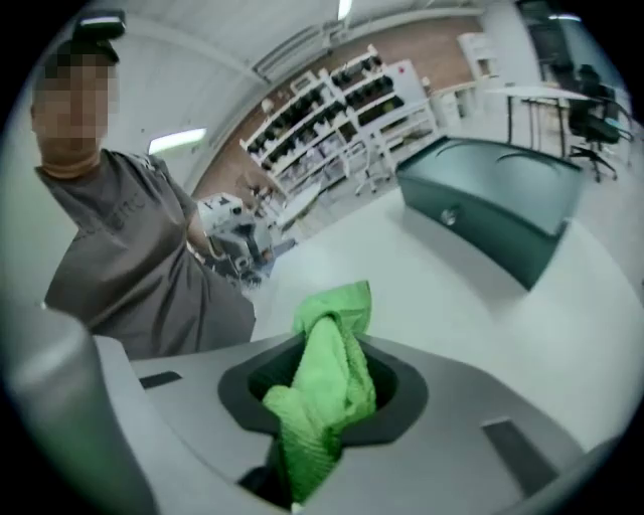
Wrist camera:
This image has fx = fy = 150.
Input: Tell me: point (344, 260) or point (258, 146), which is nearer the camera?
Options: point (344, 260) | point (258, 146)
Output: point (344, 260)
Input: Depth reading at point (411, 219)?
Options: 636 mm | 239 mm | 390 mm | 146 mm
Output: 239 mm
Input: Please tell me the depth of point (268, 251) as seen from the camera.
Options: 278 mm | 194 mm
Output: 278 mm
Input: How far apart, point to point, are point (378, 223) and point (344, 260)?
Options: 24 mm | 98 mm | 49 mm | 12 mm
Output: 98 mm
